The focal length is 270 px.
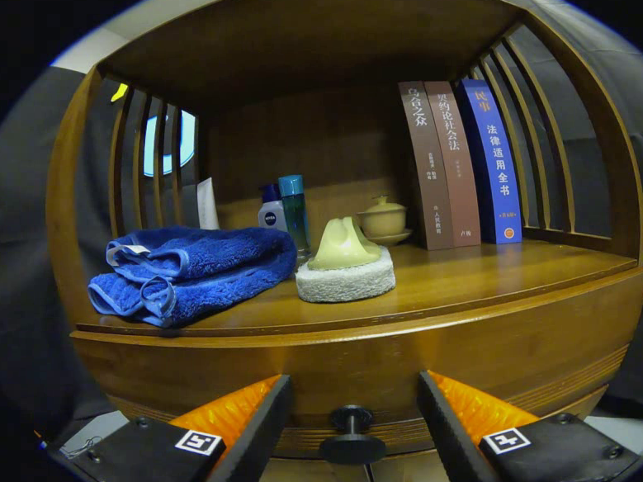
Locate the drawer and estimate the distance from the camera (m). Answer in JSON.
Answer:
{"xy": [367, 366], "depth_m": 0.121}

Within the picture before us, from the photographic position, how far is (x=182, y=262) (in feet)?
0.579

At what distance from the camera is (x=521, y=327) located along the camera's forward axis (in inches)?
4.33

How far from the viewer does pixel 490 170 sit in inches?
10.90

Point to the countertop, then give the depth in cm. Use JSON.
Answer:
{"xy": [483, 279], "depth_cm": 16.3}

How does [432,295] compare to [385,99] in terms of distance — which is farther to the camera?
[385,99]

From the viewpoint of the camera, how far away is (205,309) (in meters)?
0.169

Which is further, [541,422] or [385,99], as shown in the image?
[385,99]

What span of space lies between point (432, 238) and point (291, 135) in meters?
0.344

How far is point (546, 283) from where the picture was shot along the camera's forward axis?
0.413 feet

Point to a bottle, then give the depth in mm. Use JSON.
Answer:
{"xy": [272, 211], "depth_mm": 439}

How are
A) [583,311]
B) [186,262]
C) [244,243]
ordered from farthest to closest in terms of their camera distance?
[244,243]
[186,262]
[583,311]

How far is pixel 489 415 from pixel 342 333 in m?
0.086

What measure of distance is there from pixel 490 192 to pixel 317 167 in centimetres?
30.3

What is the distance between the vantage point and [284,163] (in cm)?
48.7

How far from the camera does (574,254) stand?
170 millimetres

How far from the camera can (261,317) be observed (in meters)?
0.161

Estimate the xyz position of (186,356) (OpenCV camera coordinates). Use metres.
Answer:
(-0.084, 0.075, 0.134)

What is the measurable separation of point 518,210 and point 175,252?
0.373 metres

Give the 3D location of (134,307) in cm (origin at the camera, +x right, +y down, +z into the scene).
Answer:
(-14.3, 5.0, 16.1)

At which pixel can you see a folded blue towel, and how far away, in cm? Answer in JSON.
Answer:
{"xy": [194, 271], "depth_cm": 18.2}
